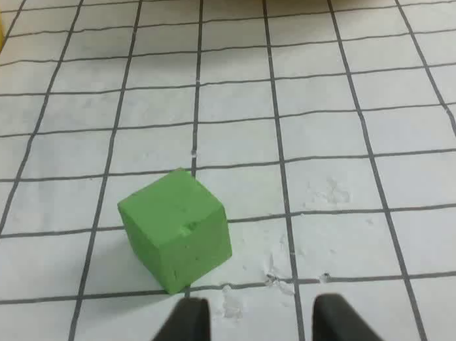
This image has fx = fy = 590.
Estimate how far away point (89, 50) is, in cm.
39.2
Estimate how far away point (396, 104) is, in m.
0.323
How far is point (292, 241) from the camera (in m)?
0.260
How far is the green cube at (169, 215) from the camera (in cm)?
24.8
